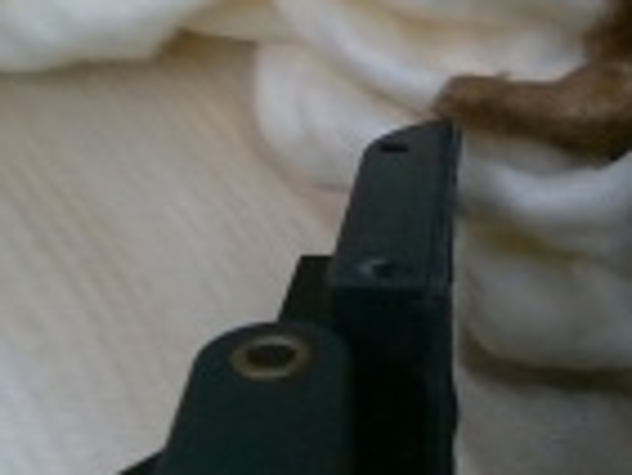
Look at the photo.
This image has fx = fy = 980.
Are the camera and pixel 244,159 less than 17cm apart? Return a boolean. True
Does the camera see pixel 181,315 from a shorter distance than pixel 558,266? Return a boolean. False
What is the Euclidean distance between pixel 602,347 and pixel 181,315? 5.2cm.
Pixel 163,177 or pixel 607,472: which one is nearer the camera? Pixel 607,472.
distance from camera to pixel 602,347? 9.4cm.
